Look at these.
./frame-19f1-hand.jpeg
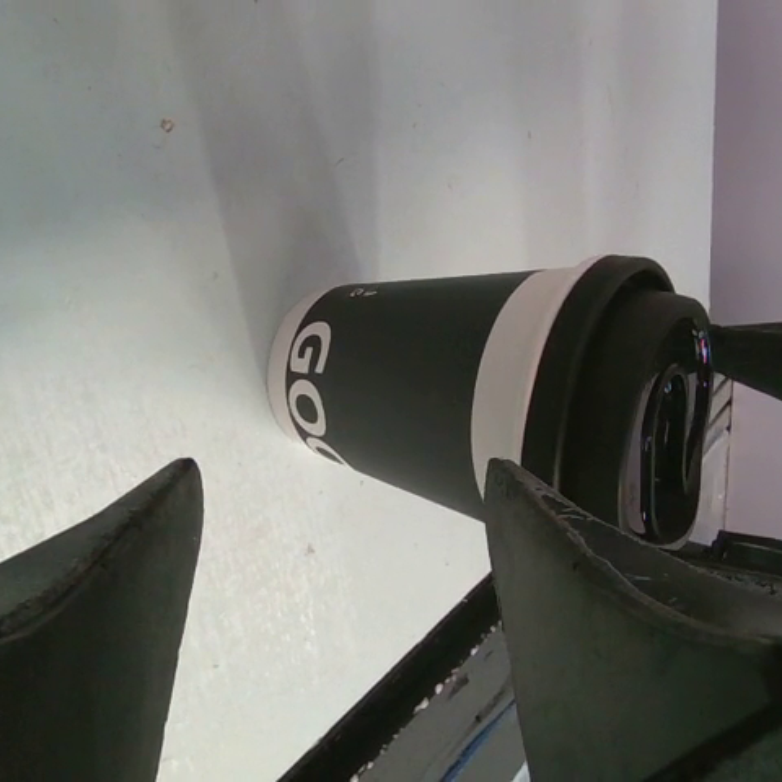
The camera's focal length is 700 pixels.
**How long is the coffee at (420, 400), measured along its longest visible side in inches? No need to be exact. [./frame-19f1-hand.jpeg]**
5

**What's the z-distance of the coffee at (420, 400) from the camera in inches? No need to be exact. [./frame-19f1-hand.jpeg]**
7

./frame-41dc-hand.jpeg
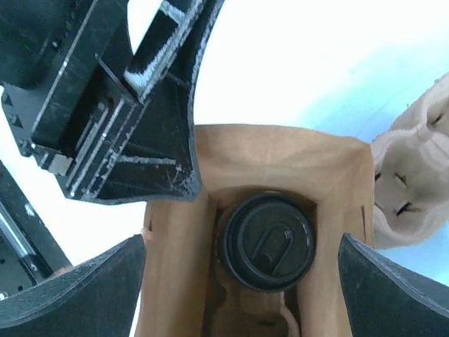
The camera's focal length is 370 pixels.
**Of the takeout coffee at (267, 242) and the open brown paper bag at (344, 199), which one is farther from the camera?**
takeout coffee

